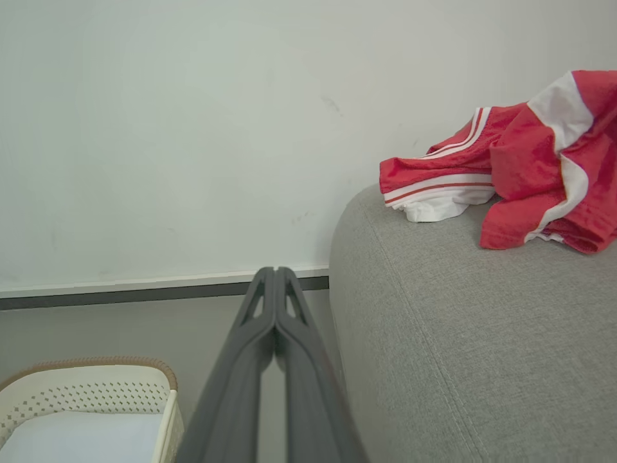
Which object lies further away from the lens, the surface at (539,424) or the surface at (567,349)? Tell me briefly.

The surface at (567,349) sits farther back.

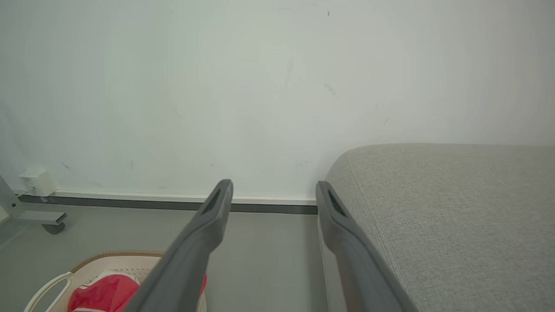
Which object lies further away from the lens, the surface at (344,247) or the surface at (174,96)? Tell me briefly.

The surface at (174,96) sits farther back.

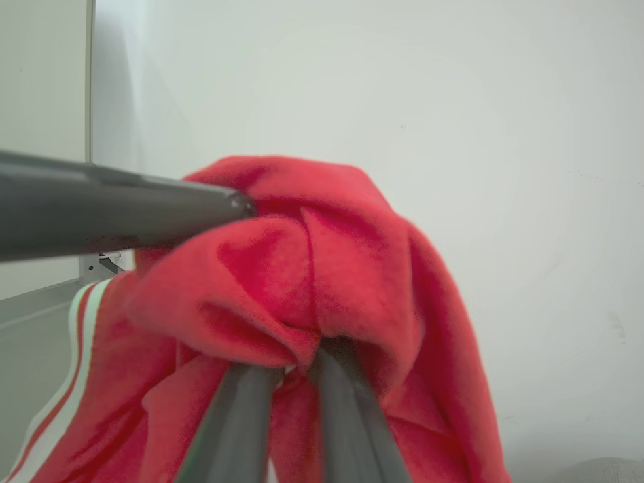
Which object lies further away from the lens, the surface at (609,145) or the surface at (170,171)? Tell me briefly.

The surface at (170,171) sits farther back.

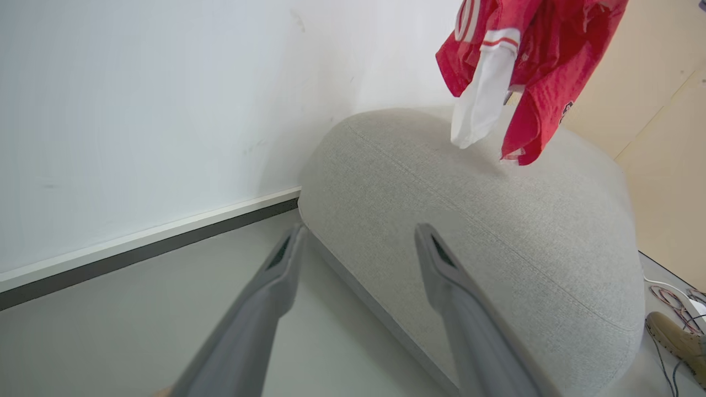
Which object lies further away from the lens, the surface at (135,66) or the surface at (239,150)? Tell me briefly.

The surface at (239,150) sits farther back.

